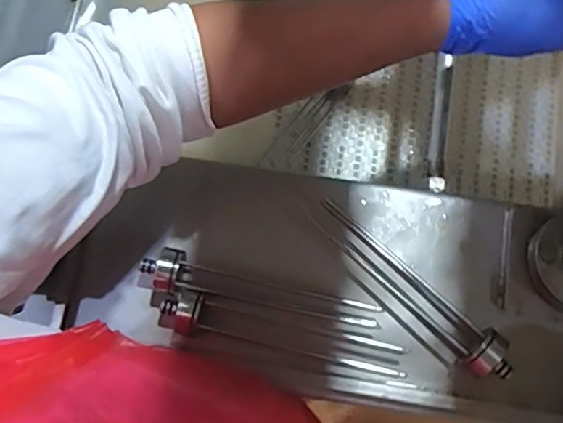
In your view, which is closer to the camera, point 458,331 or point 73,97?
point 73,97

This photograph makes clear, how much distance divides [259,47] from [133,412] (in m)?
0.221

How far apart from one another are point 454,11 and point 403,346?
0.830 feet

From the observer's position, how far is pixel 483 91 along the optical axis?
2.179 ft

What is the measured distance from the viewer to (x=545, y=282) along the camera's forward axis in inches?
17.44

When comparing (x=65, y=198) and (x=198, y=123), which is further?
(x=198, y=123)

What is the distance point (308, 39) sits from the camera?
0.353 metres

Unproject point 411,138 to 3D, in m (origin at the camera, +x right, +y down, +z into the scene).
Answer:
(0.150, -0.085, 0.654)

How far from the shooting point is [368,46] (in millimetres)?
371

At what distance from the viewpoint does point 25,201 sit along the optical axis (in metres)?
0.274

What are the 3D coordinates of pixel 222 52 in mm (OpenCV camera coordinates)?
(-36, -97, 344)

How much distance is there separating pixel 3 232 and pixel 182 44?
15.1 cm

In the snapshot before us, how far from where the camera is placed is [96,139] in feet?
1.012

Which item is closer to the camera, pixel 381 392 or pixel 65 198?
pixel 65 198

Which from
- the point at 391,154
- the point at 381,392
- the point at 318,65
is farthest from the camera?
the point at 391,154

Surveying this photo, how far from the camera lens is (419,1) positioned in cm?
37.3

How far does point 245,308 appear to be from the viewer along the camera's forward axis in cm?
45.1

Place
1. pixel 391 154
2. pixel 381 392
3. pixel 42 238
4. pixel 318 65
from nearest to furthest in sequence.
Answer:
pixel 42 238
pixel 318 65
pixel 381 392
pixel 391 154

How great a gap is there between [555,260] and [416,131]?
0.263 metres

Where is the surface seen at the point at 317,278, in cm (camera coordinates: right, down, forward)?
(3.0, 5.6, 47.3)

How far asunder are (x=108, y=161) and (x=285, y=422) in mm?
241

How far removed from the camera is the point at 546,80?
26.01 inches

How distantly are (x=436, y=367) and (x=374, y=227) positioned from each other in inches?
4.82
